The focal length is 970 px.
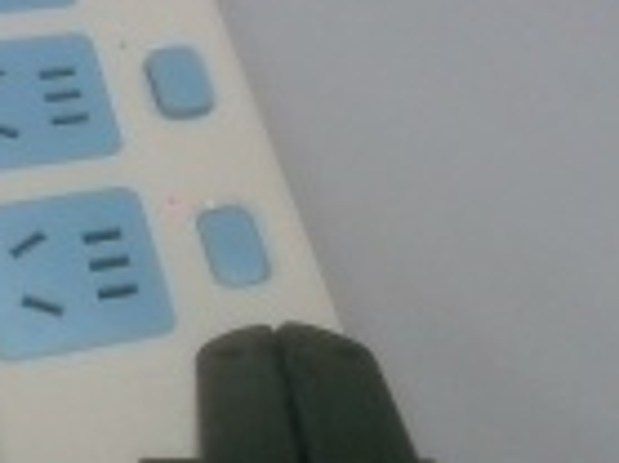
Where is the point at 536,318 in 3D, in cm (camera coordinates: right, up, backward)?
(5.4, -2.1, -23.9)

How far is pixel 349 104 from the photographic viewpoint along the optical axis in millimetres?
263

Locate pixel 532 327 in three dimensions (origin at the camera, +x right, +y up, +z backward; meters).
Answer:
(0.052, -0.023, -0.238)

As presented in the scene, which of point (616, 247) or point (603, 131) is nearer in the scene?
point (616, 247)

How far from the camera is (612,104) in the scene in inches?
11.30

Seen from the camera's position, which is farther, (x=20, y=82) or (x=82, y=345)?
(x=20, y=82)

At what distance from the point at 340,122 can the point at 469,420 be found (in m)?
0.086

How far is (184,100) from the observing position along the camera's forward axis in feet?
0.685

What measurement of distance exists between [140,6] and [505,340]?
114mm

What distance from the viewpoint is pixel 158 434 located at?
167mm

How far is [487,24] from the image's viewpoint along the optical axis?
29.3 cm

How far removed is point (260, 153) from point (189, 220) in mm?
24

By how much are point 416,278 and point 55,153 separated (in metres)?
0.092

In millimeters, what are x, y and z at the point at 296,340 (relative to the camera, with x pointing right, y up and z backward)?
(-2, -14, -120)

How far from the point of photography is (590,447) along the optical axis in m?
0.223

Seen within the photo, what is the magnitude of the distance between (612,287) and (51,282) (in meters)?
0.142

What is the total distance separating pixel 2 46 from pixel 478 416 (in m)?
0.132

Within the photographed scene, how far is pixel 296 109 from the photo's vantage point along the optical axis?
0.258 meters

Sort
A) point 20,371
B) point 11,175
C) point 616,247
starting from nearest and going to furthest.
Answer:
point 20,371 → point 11,175 → point 616,247

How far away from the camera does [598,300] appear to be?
0.247m

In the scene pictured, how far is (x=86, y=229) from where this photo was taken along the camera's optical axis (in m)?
0.186

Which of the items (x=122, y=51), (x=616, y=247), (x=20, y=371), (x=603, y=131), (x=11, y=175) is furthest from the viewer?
(x=603, y=131)
